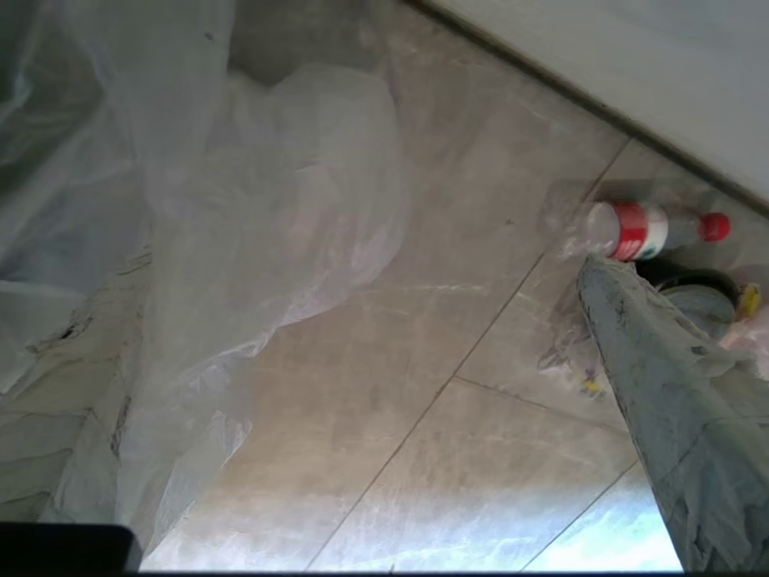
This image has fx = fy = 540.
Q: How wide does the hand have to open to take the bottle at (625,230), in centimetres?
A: About 6.3 cm
